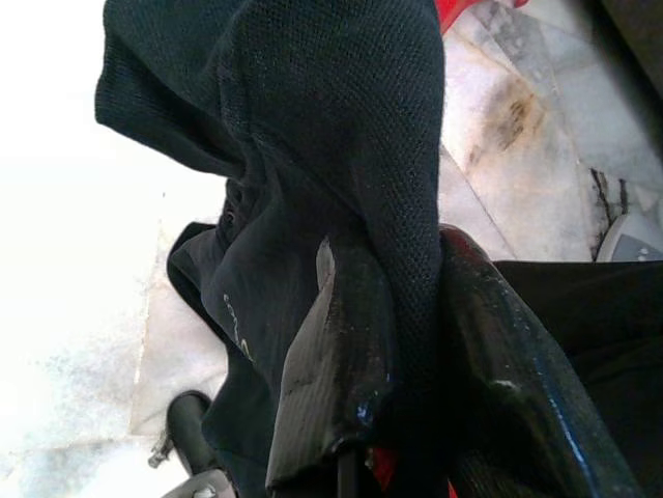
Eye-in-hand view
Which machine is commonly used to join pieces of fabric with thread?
A sewing machine.
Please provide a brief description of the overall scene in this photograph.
A dark, textured piece of fabric is held up near the black, glossy fingers of a gripper, above a pale floor with stone-like veining and brownish marks. Small areas of red are visible at the top and near the bottom, and more dark fabric lies at the right. The left side of the image is very brightly lit.
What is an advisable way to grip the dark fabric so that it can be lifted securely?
Pinch a thick fold firmly.
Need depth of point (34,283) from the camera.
0.513 meters
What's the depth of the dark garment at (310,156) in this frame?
0.092 meters
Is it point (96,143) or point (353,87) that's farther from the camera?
point (96,143)
